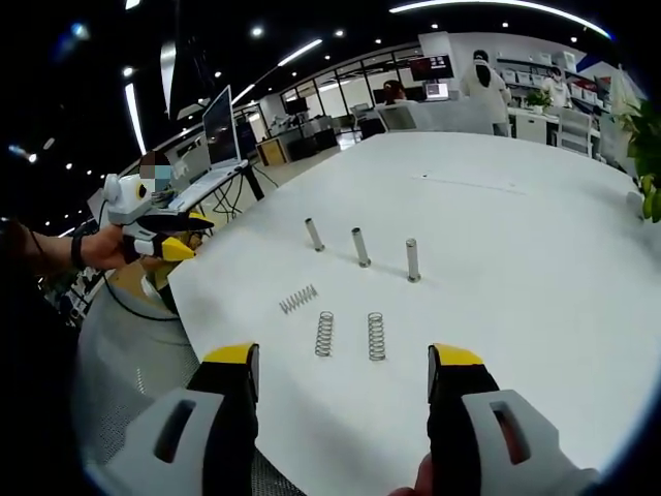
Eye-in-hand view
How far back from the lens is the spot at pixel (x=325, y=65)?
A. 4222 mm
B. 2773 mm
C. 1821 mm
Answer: A.
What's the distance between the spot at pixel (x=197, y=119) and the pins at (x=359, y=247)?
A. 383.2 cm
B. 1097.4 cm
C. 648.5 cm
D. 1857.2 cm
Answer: C.
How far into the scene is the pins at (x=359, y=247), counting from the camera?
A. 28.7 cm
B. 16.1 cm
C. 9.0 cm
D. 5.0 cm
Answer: A.
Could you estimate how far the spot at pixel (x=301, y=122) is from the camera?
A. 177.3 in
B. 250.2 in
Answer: A.
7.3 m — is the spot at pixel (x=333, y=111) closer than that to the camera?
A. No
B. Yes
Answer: B.
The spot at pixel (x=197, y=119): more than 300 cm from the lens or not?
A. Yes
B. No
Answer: A.
